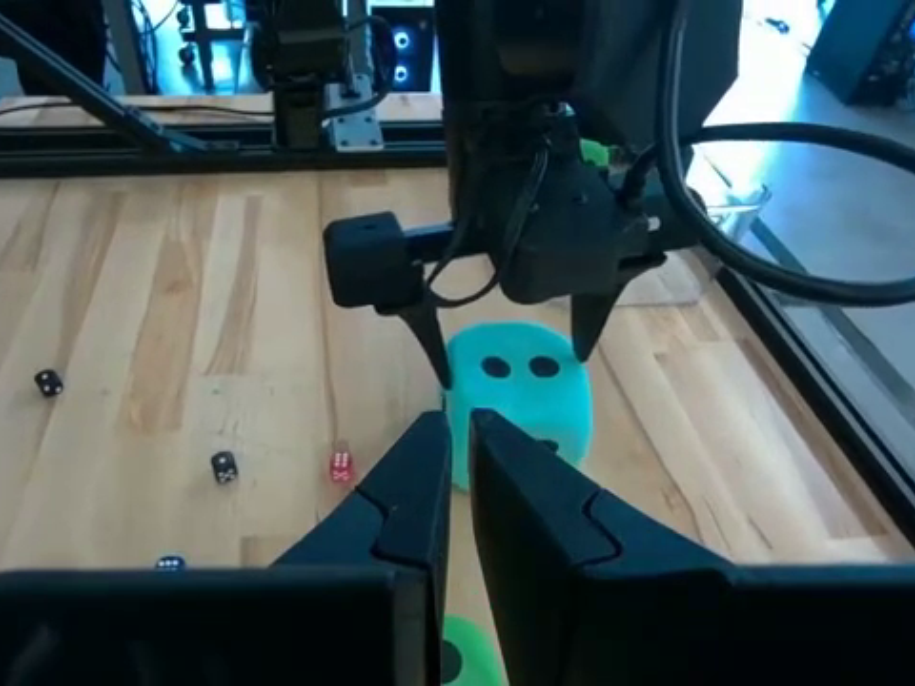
1. In the approach direction, what's the distance between the fingertips and the teal die at (517, 370)? Use a full sentence.
Along the gripper's pointing direction, the teal die at (517, 370) lies ahead of the fingertips by 235 mm.
2. Does the end effector have to travel left to line up with the teal die at (517, 370)?
No.
